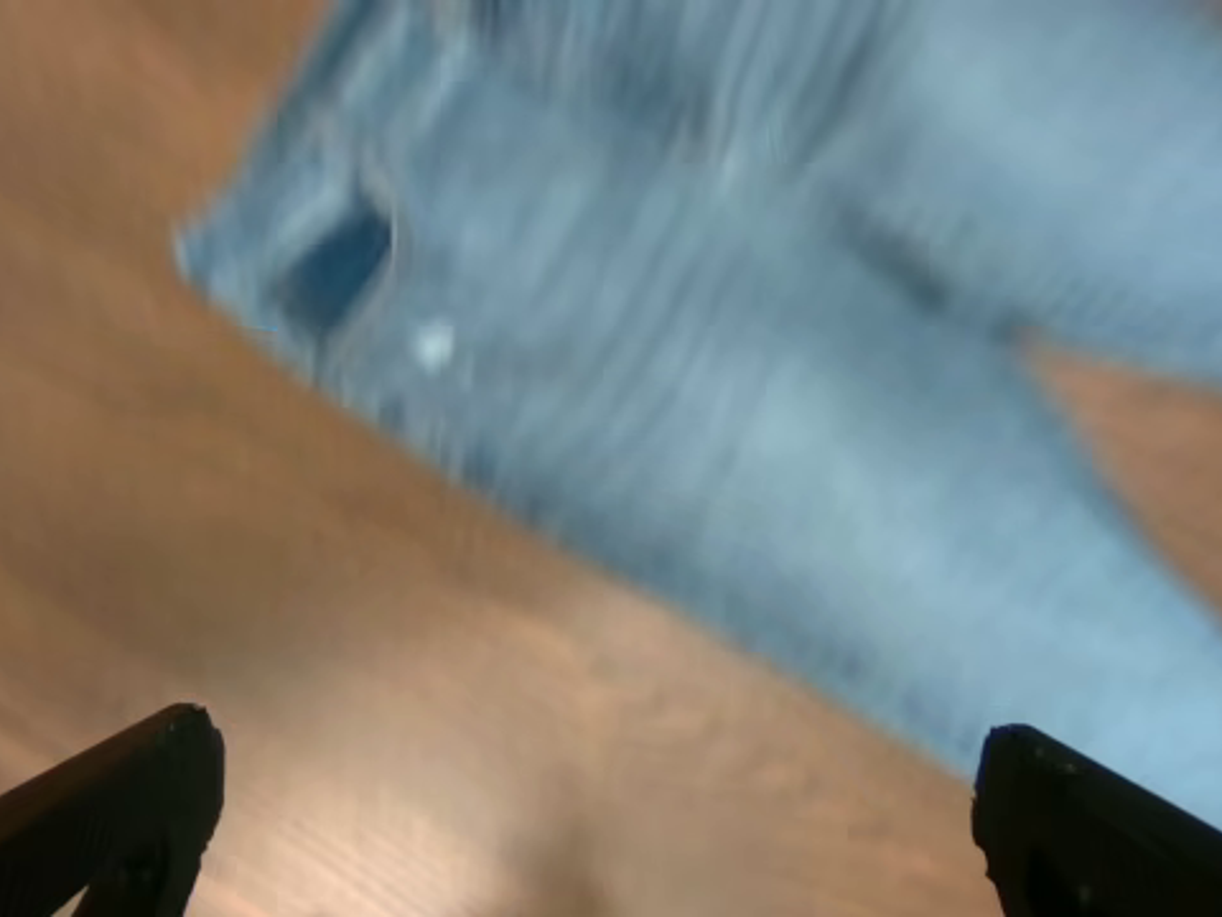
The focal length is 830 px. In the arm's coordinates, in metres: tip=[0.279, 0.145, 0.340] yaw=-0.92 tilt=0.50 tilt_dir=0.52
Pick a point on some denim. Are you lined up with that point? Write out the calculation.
Denim: at (658, 243)
Spot straight below the gripper: (557, 547)
Gap right in the image ≈ 0.052 m
Gap up in the image ≈ 0.165 m
Image right, in the arm's axes = (cos(yaw), sin(yaw)) = (cos(-0.92), sin(-0.92)) = (0.606, -0.796)
Image up, in the arm's axes = (-sin(yaw), cos(yaw)) = (0.796, 0.606)
Move = gap right * image right + gap up * image up = 0.052 * (0.606, -0.796) + 0.165 * (0.796, 0.606) = (0.163, 0.059) m
Goal = tip + move = (0.279, 0.145) + (0.163, 0.059) = (0.442, 0.204) m
Length of the move = sqrt(0.163^2 + 0.059^2) = 0.173 m
Lined up (within 0.02 m)? 0.173 >= 0.02, so no
